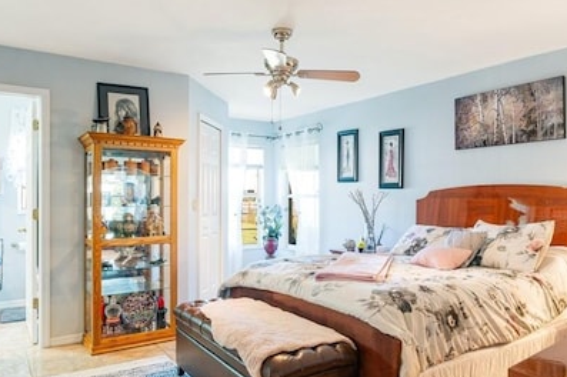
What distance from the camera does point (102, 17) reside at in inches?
122

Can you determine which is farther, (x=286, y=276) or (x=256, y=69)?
(x=256, y=69)

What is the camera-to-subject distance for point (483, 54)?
3.87 meters

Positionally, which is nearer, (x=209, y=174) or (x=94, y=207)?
(x=94, y=207)

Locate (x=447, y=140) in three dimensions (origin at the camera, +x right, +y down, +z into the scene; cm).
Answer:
(165, -47, 453)

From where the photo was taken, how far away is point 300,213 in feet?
21.1

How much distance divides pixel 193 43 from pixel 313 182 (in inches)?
121

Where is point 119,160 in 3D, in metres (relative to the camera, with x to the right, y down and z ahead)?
(-1.44, -0.24, 3.91)

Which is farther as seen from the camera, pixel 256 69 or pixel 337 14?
pixel 256 69

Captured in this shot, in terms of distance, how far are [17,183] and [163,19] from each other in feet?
11.0

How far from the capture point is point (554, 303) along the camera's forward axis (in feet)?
9.70

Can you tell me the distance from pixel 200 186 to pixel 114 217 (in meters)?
1.10

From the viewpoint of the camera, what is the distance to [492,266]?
337 cm

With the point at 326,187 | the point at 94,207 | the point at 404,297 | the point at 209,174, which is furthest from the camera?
the point at 326,187

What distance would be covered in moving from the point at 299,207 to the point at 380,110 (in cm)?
193

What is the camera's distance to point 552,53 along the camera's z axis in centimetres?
377

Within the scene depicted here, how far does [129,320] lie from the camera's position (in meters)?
3.85

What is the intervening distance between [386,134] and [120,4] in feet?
10.5

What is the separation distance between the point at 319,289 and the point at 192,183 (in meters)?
2.30

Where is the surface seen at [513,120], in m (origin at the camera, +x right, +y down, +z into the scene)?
(2.02, -0.59, 3.99)

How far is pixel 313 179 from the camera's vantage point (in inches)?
246

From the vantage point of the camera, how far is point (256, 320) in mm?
2555

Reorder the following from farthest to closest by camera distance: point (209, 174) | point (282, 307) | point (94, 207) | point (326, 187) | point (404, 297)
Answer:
point (326, 187) → point (209, 174) → point (94, 207) → point (282, 307) → point (404, 297)
